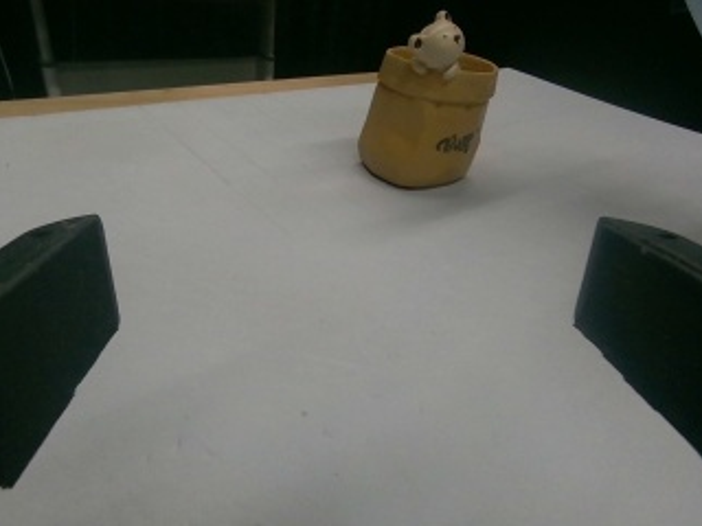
[INFO] the spot at (x=99, y=375) vs the spot at (x=571, y=391) farther: the spot at (x=571, y=391)
[INFO] the spot at (x=422, y=64) vs the spot at (x=292, y=158) farther: the spot at (x=292, y=158)
[INFO] the spot at (x=437, y=239) vs the spot at (x=374, y=187) farther: the spot at (x=374, y=187)
[INFO] camera range to the spot at (x=180, y=152): 0.323 m
